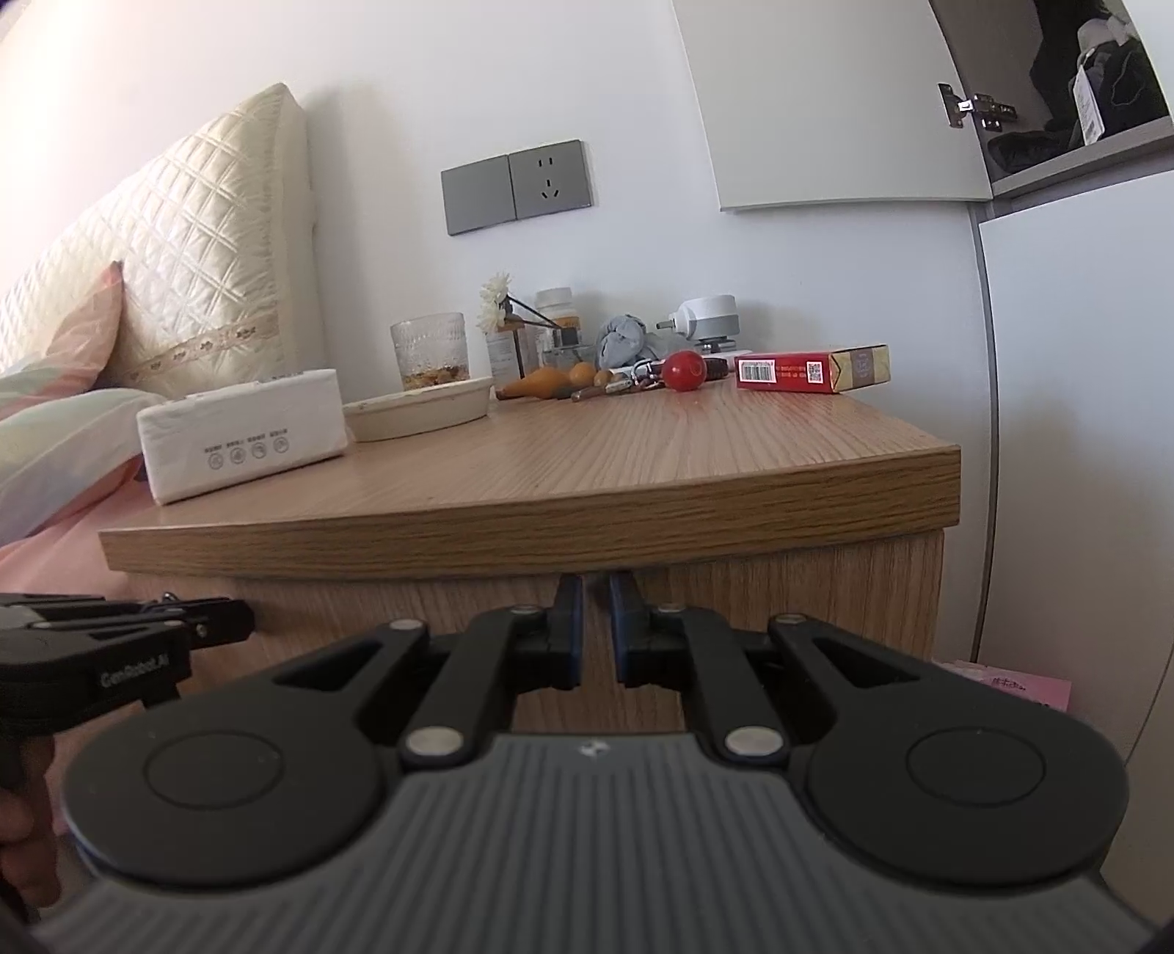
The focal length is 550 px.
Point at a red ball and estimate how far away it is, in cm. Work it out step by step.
Location: (682, 372)
Endpoints: (661, 370), (706, 370)
Size in pixels = 706 − 661 = 45 px
Real size ≈ 3.1 cm
Depth = focal length × real size / size in pixels = 550 × 3.1 / 45 = 37.9 cm
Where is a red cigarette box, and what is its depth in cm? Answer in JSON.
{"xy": [817, 372], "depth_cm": 26.5}
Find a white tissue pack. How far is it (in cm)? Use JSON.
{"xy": [205, 442], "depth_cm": 25.7}
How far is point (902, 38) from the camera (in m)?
0.433
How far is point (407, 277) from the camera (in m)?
0.606
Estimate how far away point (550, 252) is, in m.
0.582
